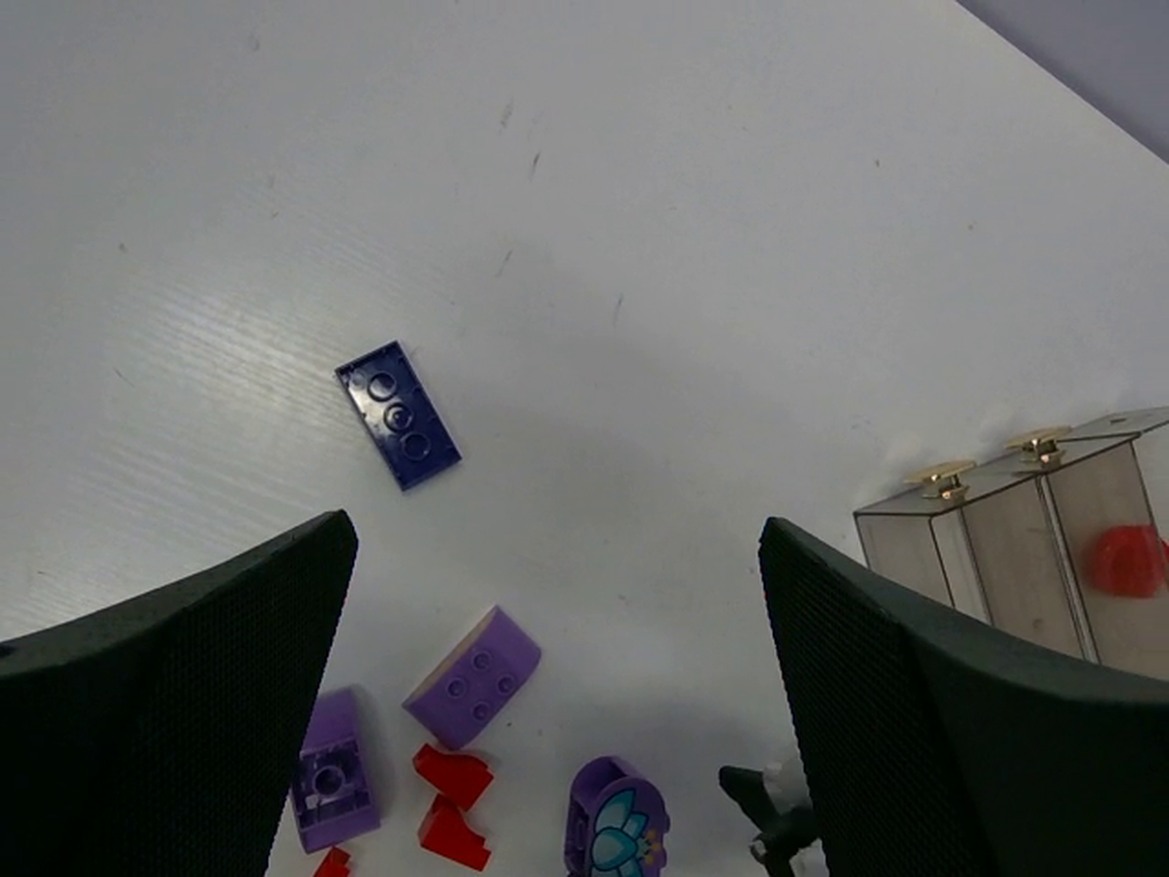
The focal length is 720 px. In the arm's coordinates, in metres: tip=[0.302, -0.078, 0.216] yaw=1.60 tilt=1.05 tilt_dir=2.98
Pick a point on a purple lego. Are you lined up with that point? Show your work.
Purple lego: pixel (494, 662)
Where the gripper would land, going straight down: (432, 534)
Offset right in the picture ≈ 0.028 m
Offset up in the picture ≈ -0.057 m
Picture right, in the arm's axes = (cos(yaw), sin(yaw)) = (cos(1.60), sin(1.60)) = (-0.029, 1.000)
Picture up, in the arm's axes = (-sin(yaw), cos(yaw)) = (-1.000, -0.029)
Move = offset right * picture right + offset up * picture up = 0.028 * (-0.029, 1.000) + (-0.057) * (-1.000, -0.029) = (0.056, 0.030) m
Target = tip + move = (0.302, -0.078) + (0.056, 0.030) = (0.358, -0.048) m
Length of the move = sqrt(0.056^2 + 0.030^2) = 0.064 m
Lined up (within 0.02 m)? 0.064 >= 0.02, so no
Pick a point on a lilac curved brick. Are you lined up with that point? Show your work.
Lilac curved brick: pixel (618, 821)
Where the gripper would land, going straight down: (432, 534)
Offset right in the picture ≈ 0.086 m
Offset up in the picture ≈ -0.129 m
Picture right, in the arm's axes = (cos(yaw), sin(yaw)) = (cos(1.60), sin(1.60)) = (-0.029, 1.000)
Picture up, in the arm's axes = (-sin(yaw), cos(yaw)) = (-1.000, -0.029)
Move = offset right * picture right + offset up * picture up = 0.086 * (-0.029, 1.000) + (-0.129) * (-1.000, -0.029) = (0.127, 0.090) m
Target = tip + move = (0.302, -0.078) + (0.127, 0.090) = (0.429, 0.012) m
Length of the move = sqrt(0.127^2 + 0.090^2) = 0.156 m
Lined up (within 0.02 m)? 0.156 >= 0.02, so no
